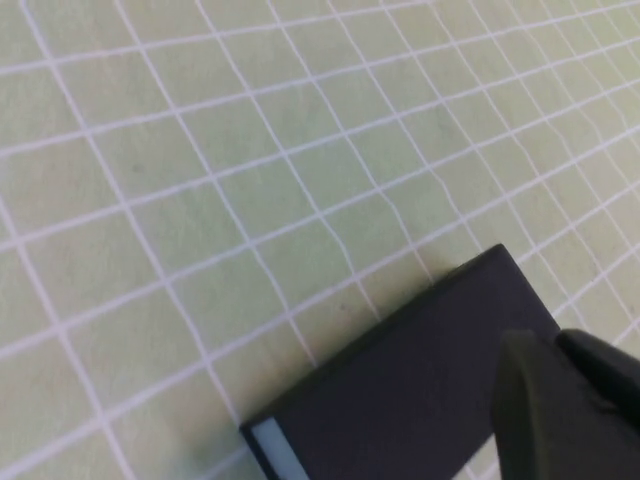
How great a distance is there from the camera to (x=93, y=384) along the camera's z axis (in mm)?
240

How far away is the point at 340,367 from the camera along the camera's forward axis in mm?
257

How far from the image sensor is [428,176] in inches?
14.88

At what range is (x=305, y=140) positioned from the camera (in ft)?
1.127

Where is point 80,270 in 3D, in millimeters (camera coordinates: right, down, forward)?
(-100, 9, 257)

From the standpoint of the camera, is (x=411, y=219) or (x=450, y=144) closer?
(x=411, y=219)

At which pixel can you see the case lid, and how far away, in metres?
(401, 390), 0.267 metres

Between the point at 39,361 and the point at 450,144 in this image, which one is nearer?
the point at 39,361

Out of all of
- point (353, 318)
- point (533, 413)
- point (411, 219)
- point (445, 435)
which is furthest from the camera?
point (411, 219)

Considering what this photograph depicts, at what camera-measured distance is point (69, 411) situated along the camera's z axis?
0.763ft

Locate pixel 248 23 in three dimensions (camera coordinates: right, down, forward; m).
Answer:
(-0.040, -0.134, 0.360)

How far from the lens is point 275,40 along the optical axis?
0.365 metres

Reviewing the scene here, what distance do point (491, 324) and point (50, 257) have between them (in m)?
0.208

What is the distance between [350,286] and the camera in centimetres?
31.7

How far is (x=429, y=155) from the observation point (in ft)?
1.265

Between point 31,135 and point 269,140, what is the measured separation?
0.387 ft

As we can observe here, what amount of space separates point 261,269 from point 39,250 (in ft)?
0.323

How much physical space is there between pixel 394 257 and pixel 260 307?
0.091m
